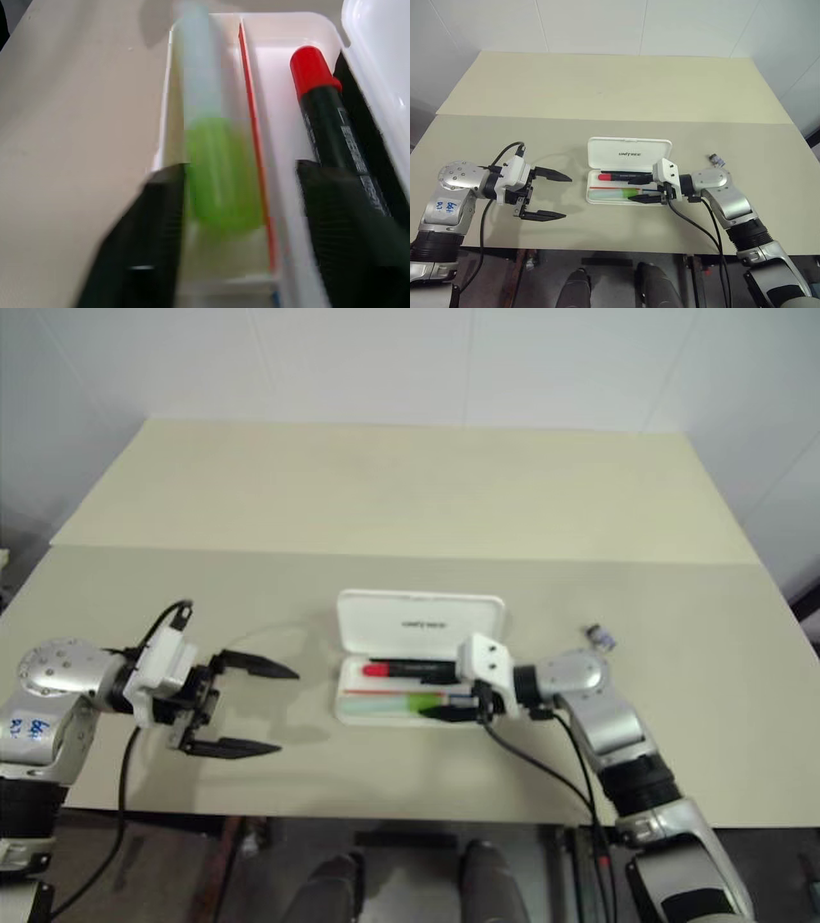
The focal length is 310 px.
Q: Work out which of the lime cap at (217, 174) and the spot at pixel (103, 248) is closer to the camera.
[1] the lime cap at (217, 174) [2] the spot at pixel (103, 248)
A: [2]
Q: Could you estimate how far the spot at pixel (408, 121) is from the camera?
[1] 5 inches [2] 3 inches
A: [1]
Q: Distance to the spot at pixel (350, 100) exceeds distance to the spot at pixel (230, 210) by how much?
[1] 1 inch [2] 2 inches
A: [2]
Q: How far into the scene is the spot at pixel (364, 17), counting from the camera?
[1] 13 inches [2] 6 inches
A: [2]
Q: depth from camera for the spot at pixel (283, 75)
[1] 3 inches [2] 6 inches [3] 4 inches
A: [2]
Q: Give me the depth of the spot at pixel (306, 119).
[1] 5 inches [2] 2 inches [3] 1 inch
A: [1]
